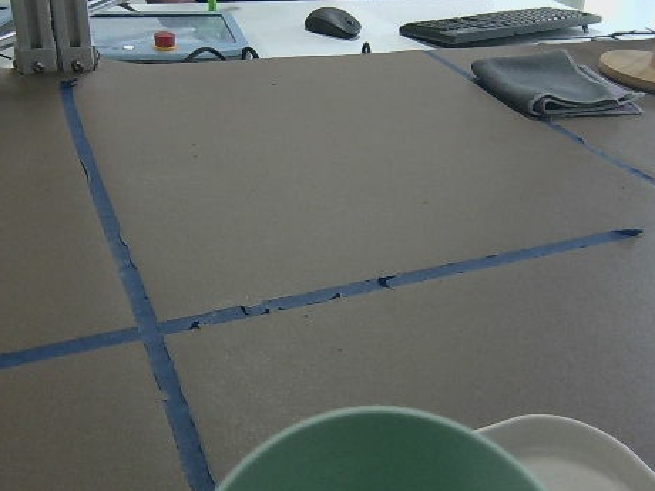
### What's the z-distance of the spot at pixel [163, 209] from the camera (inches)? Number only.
16.4

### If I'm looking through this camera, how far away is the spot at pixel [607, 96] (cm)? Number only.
63.9

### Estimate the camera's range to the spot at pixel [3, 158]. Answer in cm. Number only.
45.9

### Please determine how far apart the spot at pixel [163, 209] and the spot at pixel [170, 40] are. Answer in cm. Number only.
59.2

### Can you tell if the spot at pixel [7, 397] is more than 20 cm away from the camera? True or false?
true

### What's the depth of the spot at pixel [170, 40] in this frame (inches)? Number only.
36.7

